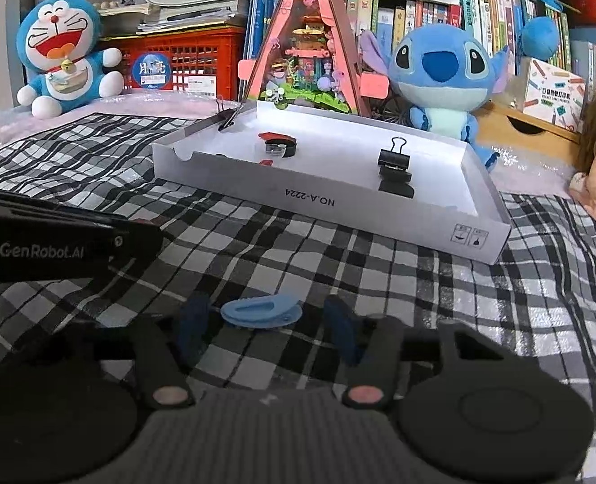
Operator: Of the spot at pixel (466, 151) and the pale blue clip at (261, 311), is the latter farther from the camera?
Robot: no
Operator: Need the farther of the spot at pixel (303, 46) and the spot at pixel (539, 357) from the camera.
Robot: the spot at pixel (303, 46)
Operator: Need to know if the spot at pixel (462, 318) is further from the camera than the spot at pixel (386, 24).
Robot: no
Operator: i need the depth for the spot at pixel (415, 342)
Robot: 0.081 m
